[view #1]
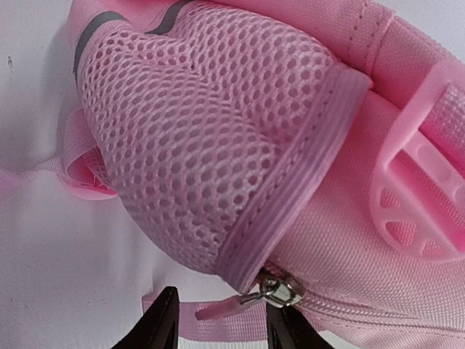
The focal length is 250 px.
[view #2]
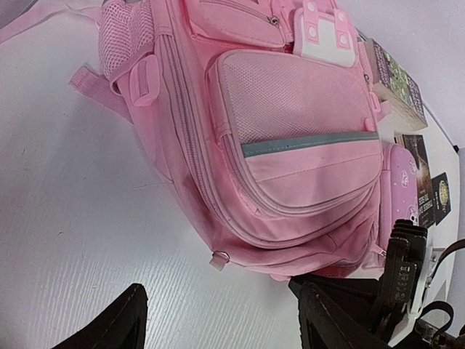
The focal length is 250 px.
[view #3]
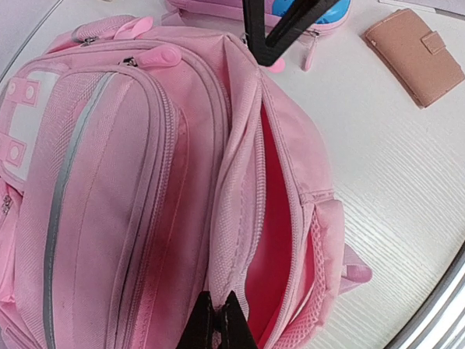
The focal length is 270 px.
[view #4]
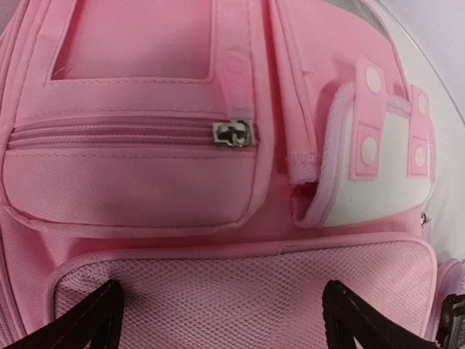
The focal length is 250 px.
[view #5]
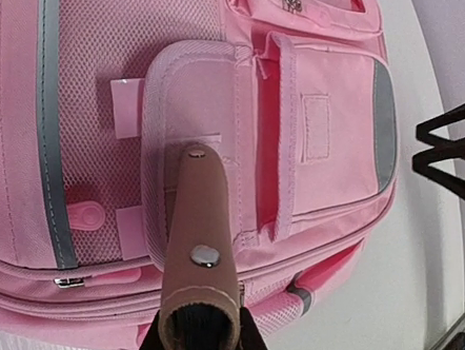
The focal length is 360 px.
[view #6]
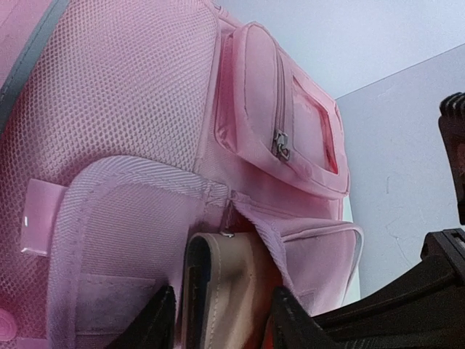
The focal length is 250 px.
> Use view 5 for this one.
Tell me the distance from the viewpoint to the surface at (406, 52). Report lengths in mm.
Depth: 557 millimetres.
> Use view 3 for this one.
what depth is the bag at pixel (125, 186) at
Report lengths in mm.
About 146 millimetres.
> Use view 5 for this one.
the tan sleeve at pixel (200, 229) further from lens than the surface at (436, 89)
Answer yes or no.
No
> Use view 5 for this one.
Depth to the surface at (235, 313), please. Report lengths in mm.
It's about 73 millimetres away.
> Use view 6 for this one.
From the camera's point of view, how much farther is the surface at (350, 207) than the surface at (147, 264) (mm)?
532 millimetres more distance.
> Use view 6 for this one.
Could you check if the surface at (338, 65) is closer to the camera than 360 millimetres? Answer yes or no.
No
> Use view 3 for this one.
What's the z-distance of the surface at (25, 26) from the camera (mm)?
Maybe 356 millimetres.
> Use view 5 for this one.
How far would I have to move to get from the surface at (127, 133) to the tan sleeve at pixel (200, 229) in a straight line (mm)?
74 millimetres or so.
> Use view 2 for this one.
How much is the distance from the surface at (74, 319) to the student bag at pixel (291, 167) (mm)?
It comes to 246 millimetres.
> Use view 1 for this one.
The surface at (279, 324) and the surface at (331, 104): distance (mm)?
Around 71 millimetres, point to point.
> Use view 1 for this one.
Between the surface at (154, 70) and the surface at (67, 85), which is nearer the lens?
Should be the surface at (154, 70).
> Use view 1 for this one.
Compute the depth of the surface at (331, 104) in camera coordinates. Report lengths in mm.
I'd say 62 millimetres.
